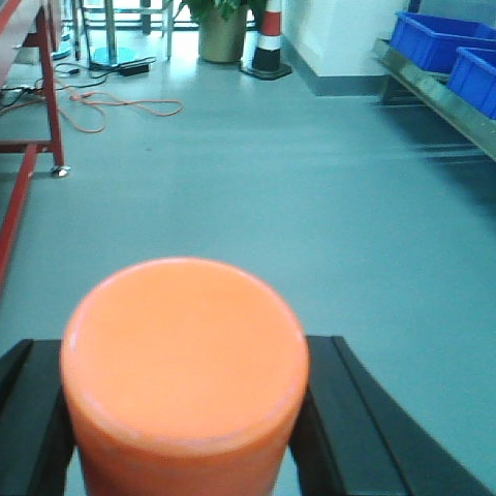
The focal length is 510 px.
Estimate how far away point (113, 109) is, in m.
2.528
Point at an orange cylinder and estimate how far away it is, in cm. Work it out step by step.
Position in the image: (185, 382)
Opposite edges: (60, 376), (308, 376)
Size in pixels = 308 - 60 = 248 px
Physical size ≈ 4.6 cm
Distance = focal length · physical size / size in pixels = 510 · 4.6 / 248 = 9.5 cm
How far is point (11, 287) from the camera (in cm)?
155.6
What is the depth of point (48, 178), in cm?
203.4
